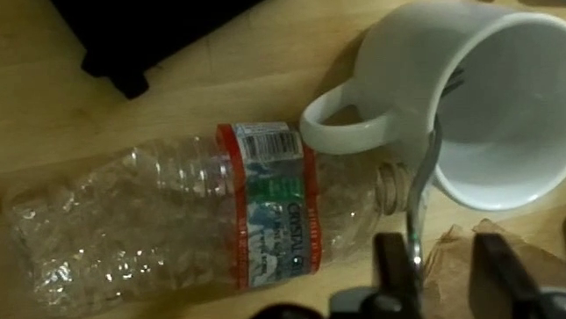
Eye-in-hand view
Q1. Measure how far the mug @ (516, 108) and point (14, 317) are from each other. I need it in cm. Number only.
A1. 26.5

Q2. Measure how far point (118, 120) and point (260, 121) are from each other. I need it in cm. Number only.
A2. 6.8

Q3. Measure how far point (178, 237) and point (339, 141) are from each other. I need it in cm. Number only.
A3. 8.8

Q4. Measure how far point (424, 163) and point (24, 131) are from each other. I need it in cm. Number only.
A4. 17.7

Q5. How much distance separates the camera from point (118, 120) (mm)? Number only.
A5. 305

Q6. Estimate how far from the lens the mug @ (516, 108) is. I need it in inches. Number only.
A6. 12.0

